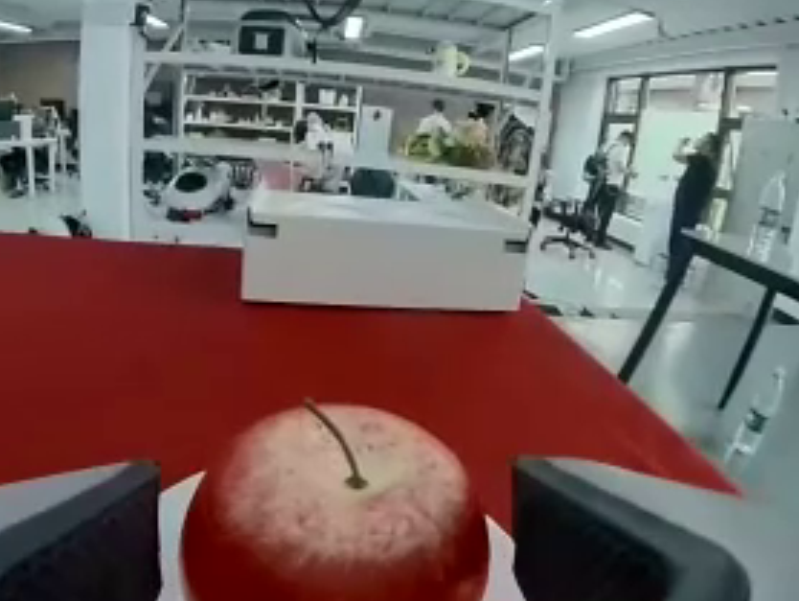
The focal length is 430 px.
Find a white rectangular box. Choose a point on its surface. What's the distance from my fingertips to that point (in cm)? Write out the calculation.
Where the fingertips would meet: at (372, 453), depth ≈ 11.0 cm
White rectangular box: at (308, 245), depth ≈ 34.8 cm
Ahead = object depth - fingertip depth = 34.8 - 11.0 = 23.8 cm
Right of the fingertips ≈ -3.5 cm
Down from the fingertips ≈ -6.0 cm
Straight-line distance = √(ahead² + right² + down²) = √(23.8² + (-3.5)² + (-6.0)²) = 24.8 cm
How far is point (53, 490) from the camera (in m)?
0.064
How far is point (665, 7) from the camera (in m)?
3.566
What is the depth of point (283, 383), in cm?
25.5
